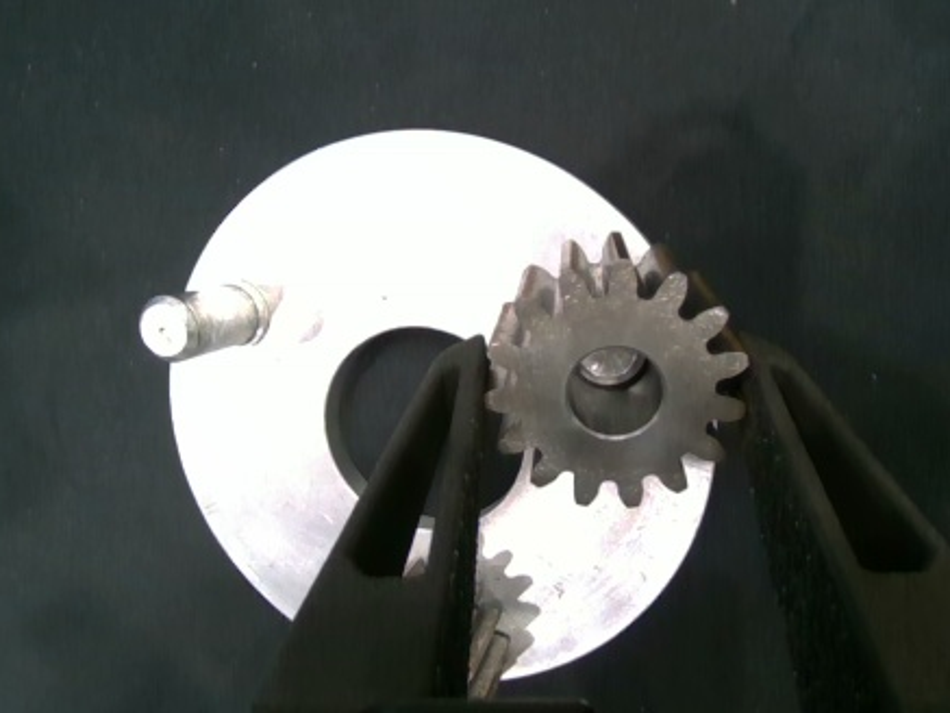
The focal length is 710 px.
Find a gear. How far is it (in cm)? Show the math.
Position in the image: (607, 401)
Edges: (500, 320), (708, 424)
Size in pixels = √((708 − 500)² + (424 − 320)²) = 233 px
Real size ≈ 3.6 cm
Depth = focal length × real size ÷ size in pixels = 710 × 3.6 ÷ 233 = 11.0 cm
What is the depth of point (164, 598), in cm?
20.7
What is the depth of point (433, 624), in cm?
7.0
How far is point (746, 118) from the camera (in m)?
0.147
